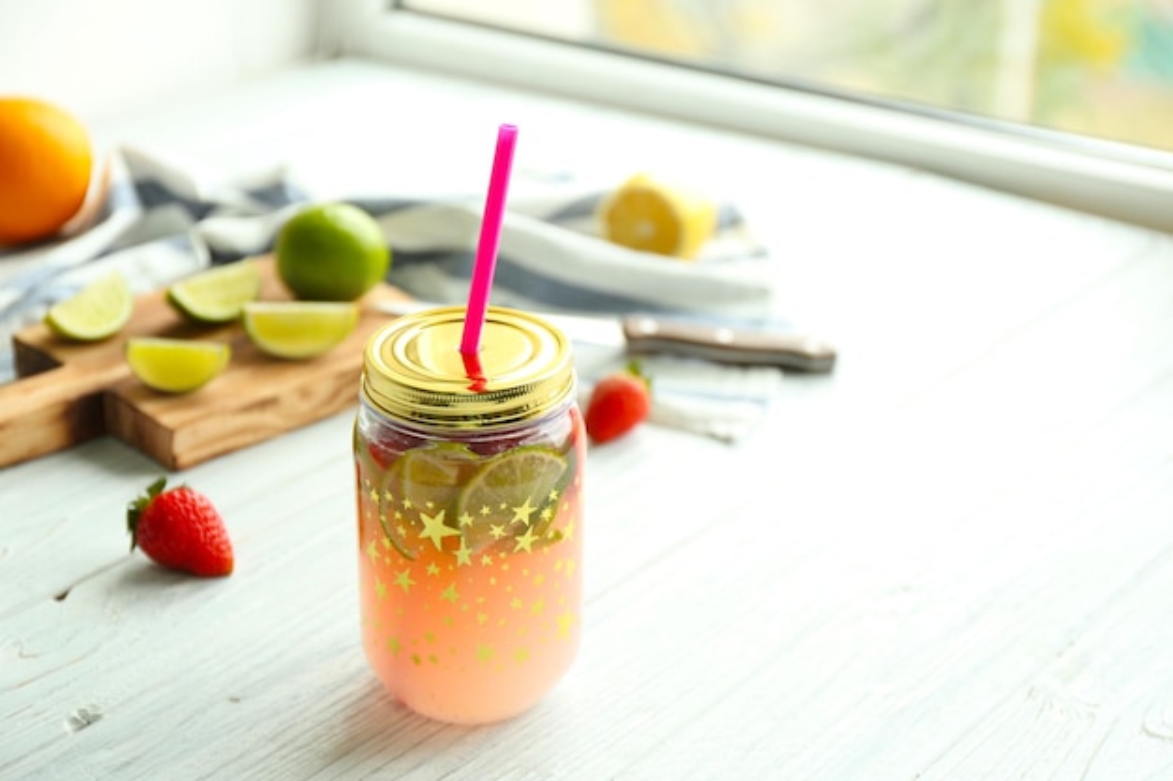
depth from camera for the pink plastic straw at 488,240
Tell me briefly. Around 84.4 centimetres.
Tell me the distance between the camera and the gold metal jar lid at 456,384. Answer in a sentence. The gold metal jar lid at 456,384 sits about 82.9 centimetres away.
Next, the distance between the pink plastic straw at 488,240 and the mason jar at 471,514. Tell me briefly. About 9.1 centimetres apart.
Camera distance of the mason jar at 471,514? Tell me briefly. Maybe 84.7 centimetres.
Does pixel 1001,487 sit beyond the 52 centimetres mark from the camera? yes
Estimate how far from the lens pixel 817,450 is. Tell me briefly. Approximately 111.6 centimetres.
